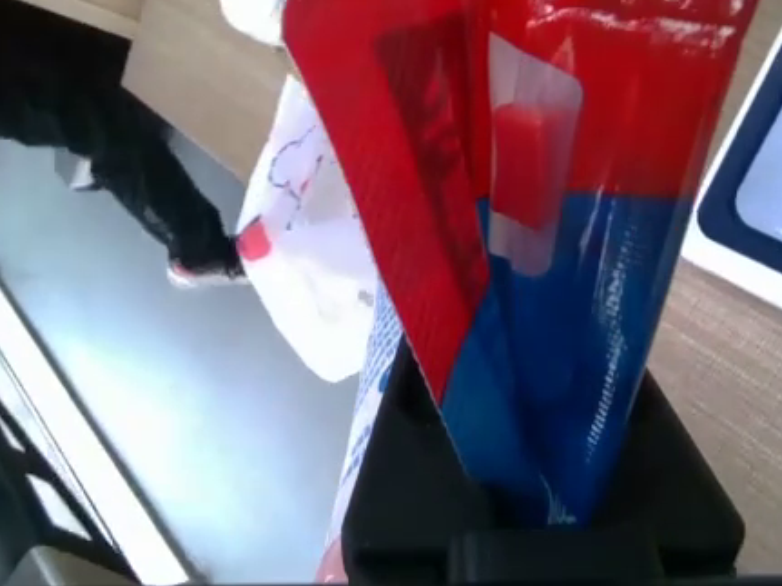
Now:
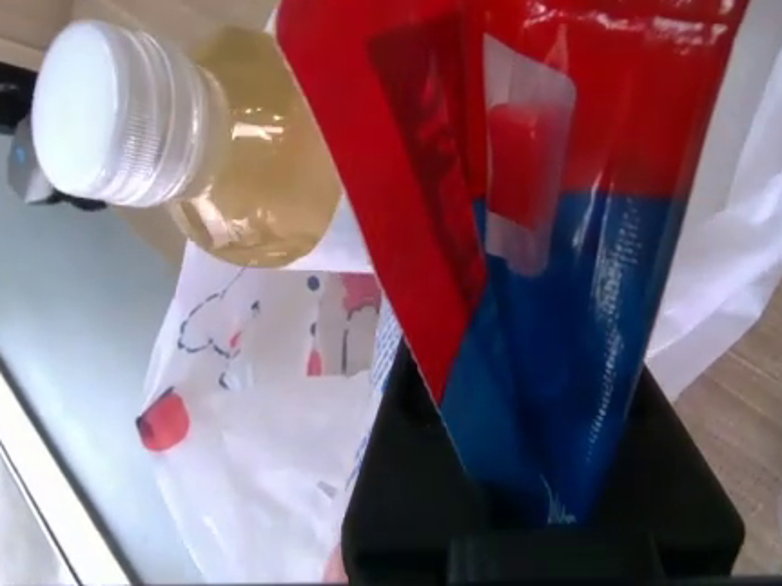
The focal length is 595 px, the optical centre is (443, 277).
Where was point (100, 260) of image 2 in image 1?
[137, 244]
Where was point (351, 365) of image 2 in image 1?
hidden
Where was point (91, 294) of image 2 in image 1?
[129, 277]
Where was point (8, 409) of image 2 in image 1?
[51, 388]
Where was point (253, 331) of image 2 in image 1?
[316, 181]
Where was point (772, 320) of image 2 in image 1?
hidden
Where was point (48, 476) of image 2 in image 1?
[90, 448]
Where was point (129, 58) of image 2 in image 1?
out of view
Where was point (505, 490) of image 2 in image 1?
on the gripper
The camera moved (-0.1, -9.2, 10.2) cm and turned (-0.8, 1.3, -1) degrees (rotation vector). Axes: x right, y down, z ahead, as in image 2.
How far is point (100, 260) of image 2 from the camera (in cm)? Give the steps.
Match in image 1: (137, 244)
Lens distortion: small
Corrected for the turn = (137, 244) rotated by (0.8, -1.3, 1) degrees = (120, 230)
Parallax in y = 230 - 260 = -30 px
Pixels from centre = 230 - 277 = -47 px
Depth = (focal length · move down - pixels from centre · move ahead) / parallax = (595 · (-9.2) - (-47) · 10.2) / (-30) = (-5474 - (-479.4)) / (-30) = -4994.6 / (-30) = 166.5 cm
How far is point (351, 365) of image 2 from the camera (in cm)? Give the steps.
Match in image 1: hidden, so can't triangulate
Depth ≈ 27.9 cm
